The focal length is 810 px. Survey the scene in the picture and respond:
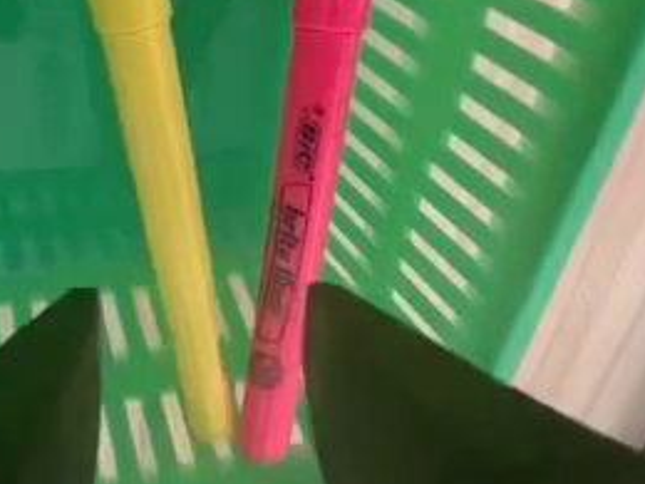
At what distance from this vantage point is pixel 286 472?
150mm

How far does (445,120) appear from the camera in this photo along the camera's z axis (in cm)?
14.0

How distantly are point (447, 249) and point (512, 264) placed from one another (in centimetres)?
1.4

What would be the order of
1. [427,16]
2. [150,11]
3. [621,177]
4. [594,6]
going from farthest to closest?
[621,177]
[427,16]
[594,6]
[150,11]

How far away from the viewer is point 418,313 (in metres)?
0.16

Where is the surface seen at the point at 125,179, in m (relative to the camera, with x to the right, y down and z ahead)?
(-0.040, -0.012, 0.158)

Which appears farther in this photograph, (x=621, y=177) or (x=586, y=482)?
(x=621, y=177)

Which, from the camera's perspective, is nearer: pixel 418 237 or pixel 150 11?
pixel 150 11

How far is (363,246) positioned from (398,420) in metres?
0.09

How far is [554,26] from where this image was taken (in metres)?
0.12

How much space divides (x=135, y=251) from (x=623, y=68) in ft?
0.33

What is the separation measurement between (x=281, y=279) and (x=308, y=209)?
0.044 ft

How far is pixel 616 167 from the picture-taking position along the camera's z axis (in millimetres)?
219

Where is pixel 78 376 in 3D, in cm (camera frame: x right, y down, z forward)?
(-2.4, 1.3, 7.8)

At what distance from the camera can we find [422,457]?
77 mm

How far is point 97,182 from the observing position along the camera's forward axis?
15.5 centimetres

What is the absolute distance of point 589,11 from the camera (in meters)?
0.11

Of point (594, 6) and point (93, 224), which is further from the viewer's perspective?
point (93, 224)

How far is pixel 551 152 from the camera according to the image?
124mm

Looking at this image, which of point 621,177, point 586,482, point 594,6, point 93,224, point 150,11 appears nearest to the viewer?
point 586,482

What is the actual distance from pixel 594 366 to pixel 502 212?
160mm

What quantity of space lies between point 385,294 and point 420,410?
0.09 meters

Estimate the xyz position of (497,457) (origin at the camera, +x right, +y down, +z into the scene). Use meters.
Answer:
(0.013, 0.017, 0.068)
